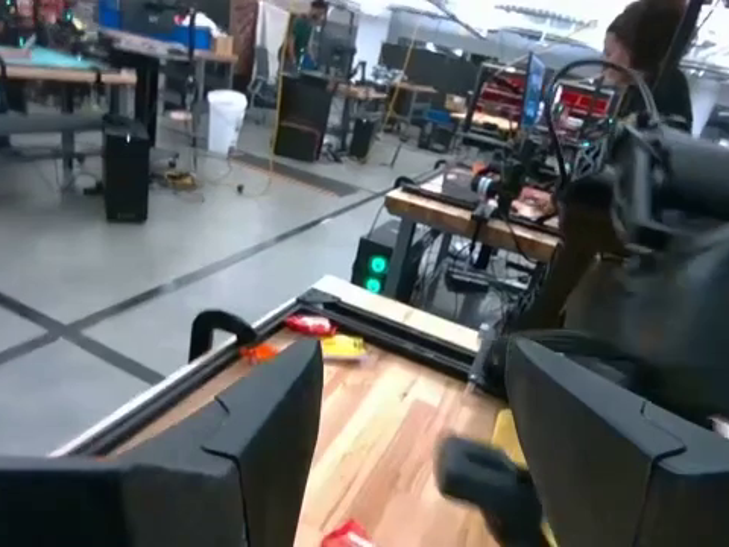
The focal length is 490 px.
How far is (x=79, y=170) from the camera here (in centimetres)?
393.5

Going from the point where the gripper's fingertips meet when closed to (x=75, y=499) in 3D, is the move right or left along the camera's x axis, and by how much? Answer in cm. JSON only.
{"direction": "left", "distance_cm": 3.3}

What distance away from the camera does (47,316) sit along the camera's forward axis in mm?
2243

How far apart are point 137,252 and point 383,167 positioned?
3.665 m

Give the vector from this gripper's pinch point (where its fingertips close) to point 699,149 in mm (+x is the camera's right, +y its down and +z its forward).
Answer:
(157, -83, 134)

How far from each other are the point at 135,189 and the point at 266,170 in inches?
84.78

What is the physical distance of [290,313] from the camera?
0.831m

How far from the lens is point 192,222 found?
3666mm

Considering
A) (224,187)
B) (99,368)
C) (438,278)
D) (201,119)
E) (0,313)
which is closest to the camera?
(99,368)

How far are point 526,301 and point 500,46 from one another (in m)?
4.979

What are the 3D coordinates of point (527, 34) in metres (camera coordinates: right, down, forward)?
(1.612, -2.358, 4.806)

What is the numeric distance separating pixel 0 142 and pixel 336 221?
9.086ft

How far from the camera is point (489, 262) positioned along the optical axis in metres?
3.188

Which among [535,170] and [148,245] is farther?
[148,245]

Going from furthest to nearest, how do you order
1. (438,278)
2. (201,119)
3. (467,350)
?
(201,119) → (438,278) → (467,350)

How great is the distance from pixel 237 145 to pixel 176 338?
3.955 m

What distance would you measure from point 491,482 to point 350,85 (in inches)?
223.39

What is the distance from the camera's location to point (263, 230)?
3.779 metres

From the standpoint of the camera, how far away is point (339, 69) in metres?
5.415

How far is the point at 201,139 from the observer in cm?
528.4

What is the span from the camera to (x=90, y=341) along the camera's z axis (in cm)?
213.5

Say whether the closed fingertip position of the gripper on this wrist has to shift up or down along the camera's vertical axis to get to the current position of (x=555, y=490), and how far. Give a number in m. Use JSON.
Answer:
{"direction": "down", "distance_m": 0.017}

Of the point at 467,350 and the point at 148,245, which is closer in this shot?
the point at 467,350

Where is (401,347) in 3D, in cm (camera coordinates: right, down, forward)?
(6.1, 12.1, 80.7)

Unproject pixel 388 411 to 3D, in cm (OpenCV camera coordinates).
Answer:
(3.3, 18.8, 67.0)

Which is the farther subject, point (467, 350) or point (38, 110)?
point (38, 110)

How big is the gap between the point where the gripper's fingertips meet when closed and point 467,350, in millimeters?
750
